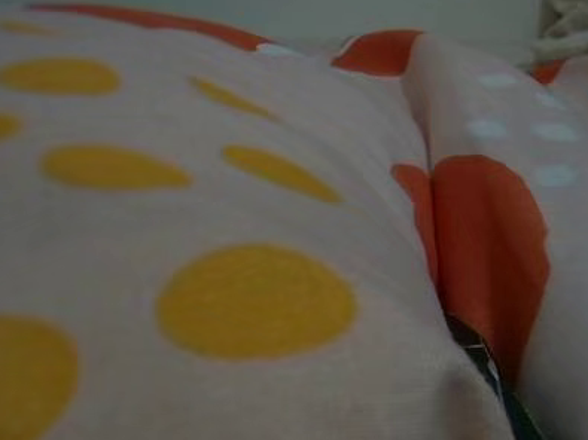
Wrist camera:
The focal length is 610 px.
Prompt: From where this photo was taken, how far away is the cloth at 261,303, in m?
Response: 0.059m

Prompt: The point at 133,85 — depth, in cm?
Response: 8.3cm

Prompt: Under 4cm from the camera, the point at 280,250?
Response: No

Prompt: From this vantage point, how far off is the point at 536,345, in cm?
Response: 7.9cm

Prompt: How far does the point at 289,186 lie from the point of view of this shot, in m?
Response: 0.072m

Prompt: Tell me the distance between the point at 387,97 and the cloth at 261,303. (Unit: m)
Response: 0.097m

